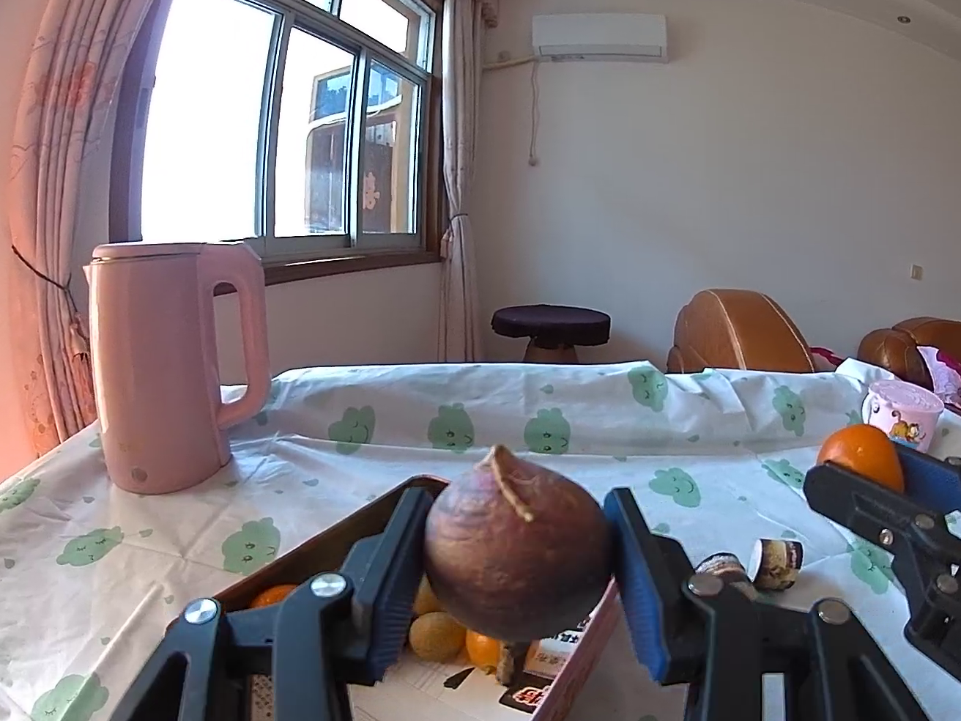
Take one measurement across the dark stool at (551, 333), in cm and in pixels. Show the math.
Actual size ≈ 54.3 cm
Edges: (497, 333), (609, 333)
Size in the image = 609 - 497 = 112 px
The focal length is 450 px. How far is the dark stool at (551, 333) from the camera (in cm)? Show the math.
Depth = focal length · actual size / size in the image = 450 · 54.3 / 112 = 218.2 cm
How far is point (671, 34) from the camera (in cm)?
193.9
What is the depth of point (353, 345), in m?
1.736
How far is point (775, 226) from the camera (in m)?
2.134
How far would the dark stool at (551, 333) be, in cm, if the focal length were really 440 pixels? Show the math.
Depth = focal length · actual size / size in the image = 440 · 54.3 / 112 = 213.3 cm
